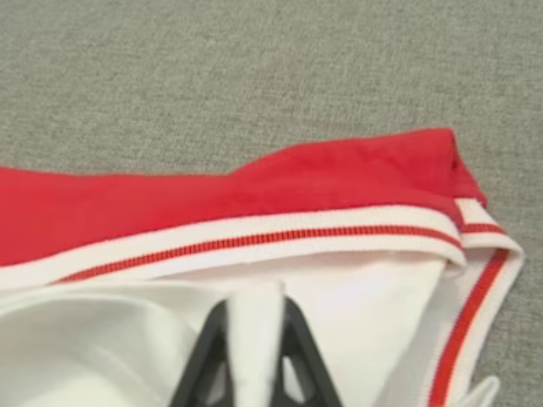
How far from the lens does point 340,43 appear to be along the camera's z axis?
245mm

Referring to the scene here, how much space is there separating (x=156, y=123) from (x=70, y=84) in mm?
42

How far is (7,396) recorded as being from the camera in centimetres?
11.6

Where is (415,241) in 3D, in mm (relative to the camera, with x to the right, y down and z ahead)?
(31, 8, 146)

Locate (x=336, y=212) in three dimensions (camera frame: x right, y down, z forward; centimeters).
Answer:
(1.5, 0.2, 15.3)

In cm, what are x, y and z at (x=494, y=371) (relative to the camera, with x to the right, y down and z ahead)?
(4.8, 3.7, 14.7)

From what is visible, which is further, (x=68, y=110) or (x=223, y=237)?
(x=68, y=110)

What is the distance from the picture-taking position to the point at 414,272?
145 millimetres

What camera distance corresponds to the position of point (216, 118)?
216 millimetres

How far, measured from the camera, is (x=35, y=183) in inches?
7.45

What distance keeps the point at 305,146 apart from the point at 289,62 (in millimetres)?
56

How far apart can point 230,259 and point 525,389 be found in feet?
0.23

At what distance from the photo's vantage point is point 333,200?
0.514 ft

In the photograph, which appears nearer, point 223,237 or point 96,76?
point 223,237

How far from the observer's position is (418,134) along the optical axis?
0.19 meters

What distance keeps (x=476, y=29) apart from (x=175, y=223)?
14.4 centimetres

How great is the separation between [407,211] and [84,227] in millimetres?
79

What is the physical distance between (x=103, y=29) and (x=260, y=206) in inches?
5.55

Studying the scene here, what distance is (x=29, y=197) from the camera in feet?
0.60

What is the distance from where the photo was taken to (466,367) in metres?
0.14
